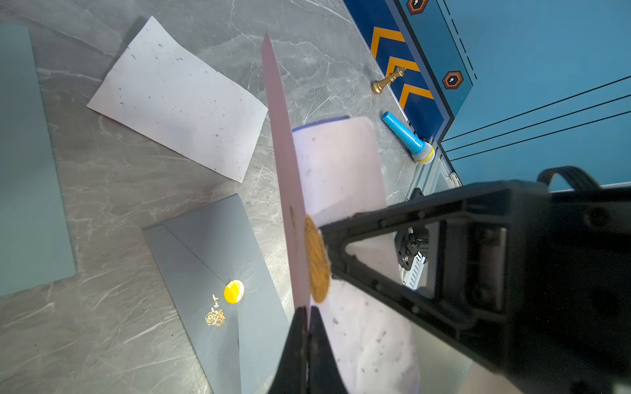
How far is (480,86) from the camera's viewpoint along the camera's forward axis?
54.8 centimetres

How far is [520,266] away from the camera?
78 mm

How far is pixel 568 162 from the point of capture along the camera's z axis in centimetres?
55.1

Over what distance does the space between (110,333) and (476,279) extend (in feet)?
0.952

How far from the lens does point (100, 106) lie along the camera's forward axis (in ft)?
0.741

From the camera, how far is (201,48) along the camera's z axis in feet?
0.984

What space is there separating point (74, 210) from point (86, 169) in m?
0.038

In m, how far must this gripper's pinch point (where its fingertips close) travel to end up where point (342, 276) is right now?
0.022

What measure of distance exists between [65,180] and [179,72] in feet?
0.535

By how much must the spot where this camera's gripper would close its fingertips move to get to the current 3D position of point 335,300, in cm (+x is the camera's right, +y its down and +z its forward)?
(1.2, -0.3, 1.0)

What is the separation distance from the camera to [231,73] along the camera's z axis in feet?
1.048

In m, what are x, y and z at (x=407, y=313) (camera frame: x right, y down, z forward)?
(0.041, 0.047, 0.092)

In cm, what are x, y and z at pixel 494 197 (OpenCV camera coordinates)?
(7.1, 0.1, 8.4)

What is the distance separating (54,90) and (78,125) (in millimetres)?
35

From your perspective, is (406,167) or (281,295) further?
(406,167)

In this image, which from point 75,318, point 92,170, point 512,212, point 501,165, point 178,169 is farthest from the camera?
point 501,165

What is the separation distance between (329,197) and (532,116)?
705 millimetres

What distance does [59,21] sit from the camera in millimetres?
219

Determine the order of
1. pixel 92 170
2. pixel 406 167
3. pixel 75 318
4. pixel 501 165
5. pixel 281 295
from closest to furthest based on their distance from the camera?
pixel 75 318 → pixel 92 170 → pixel 281 295 → pixel 406 167 → pixel 501 165

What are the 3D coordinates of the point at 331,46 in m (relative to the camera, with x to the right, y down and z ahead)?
(0.048, -0.291, 0.466)

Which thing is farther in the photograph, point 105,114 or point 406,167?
point 406,167

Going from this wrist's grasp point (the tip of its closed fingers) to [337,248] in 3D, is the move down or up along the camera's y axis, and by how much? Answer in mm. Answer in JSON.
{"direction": "up", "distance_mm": 26}

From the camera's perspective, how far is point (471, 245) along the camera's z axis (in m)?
0.089

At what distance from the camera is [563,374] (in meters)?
0.062

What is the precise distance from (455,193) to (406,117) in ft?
2.055

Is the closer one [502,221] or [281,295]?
[502,221]

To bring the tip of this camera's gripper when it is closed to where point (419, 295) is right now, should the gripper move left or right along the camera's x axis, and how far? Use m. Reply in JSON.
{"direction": "right", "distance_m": 0.047}
